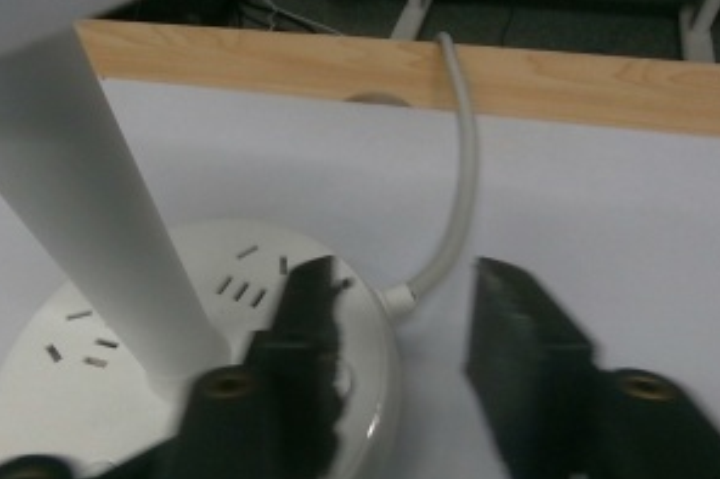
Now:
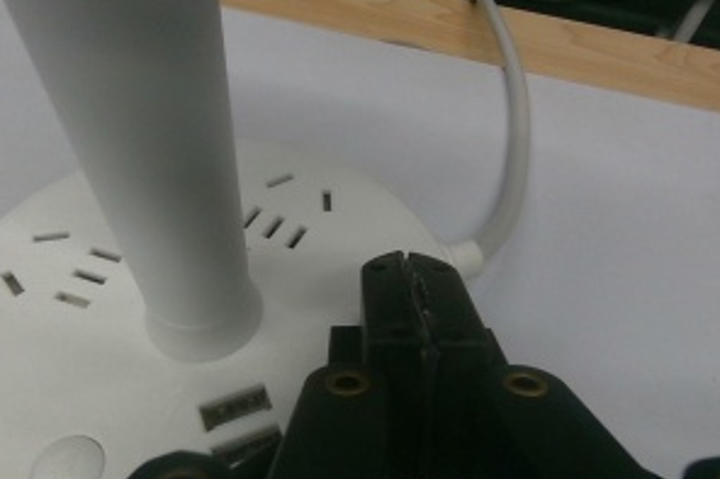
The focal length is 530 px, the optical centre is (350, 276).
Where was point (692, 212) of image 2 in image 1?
[623, 231]
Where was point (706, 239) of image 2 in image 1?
[634, 255]
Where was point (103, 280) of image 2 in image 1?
[116, 345]
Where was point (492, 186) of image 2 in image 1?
[442, 226]
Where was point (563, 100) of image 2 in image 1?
[510, 138]
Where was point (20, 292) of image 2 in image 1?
[59, 359]
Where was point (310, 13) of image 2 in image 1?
[295, 77]
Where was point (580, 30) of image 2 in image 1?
[542, 59]
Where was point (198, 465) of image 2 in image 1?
on the gripper
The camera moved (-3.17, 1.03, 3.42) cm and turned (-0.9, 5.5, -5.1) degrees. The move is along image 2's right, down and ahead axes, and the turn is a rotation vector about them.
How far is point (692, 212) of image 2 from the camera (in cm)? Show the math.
Match in image 1: (623, 231)
Lens distortion: small
With the camera's turn undone = (623, 231) rotated by (0.9, -5.5, 5.1) degrees = (565, 246)
Parallax in x = 565 - 692 = -127 px
Pixels from centre = 565 - 350 = 215 px
Depth = (focal length * move right - pixels from centre * move ahead) / parallax = (530 * (-3.17) - 215 * 3.42) / (-127) = (-1680.1 - 735.3) / (-127) = -2415.4 / (-127) = 19.0 cm
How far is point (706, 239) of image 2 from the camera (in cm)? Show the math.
Match in image 1: (634, 255)
Lens distortion: small
With the camera's turn undone = (634, 255) rotated by (0.9, -5.5, 5.1) degrees = (573, 270)
Parallax in x = 573 - 706 = -133 px
Pixels from centre = 573 - 350 = 223 px
Depth = (focal length * move right - pixels from centre * move ahead) / parallax = (530 * (-3.17) - 223 * 3.42) / (-133) = (-1680.1 - 762.66) / (-133) = -2442.76 / (-133) = 18.4 cm
